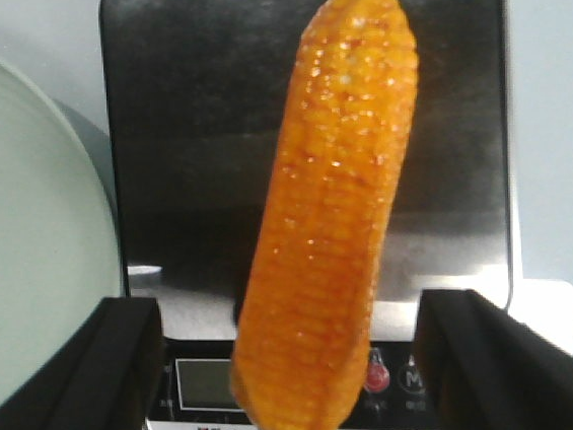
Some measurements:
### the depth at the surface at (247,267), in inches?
7.2 in

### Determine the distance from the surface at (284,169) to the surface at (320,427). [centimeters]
7.2 cm

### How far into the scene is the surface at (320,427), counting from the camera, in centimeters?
14.3 cm

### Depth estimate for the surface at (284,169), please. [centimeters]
13.9 cm

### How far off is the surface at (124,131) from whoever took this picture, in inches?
7.2 in

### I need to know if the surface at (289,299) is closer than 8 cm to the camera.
nope

